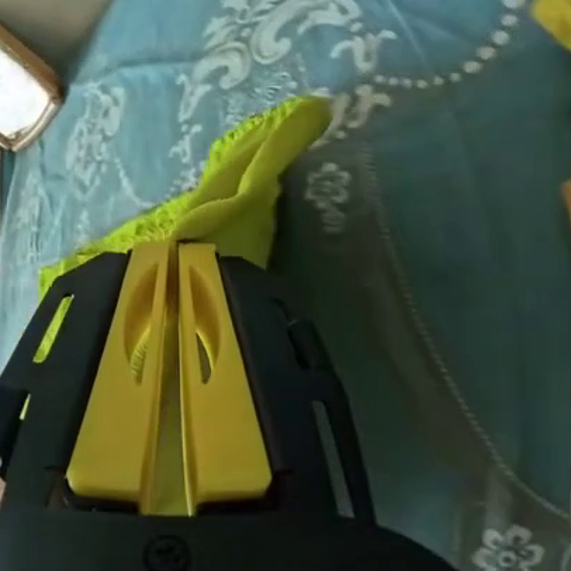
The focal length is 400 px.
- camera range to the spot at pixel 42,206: 0.796 metres
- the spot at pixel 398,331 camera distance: 0.269 metres
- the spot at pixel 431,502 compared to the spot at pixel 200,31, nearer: the spot at pixel 431,502
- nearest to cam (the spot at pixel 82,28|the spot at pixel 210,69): the spot at pixel 210,69
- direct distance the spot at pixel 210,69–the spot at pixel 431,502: 0.492 metres
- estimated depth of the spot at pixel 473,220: 0.246 metres
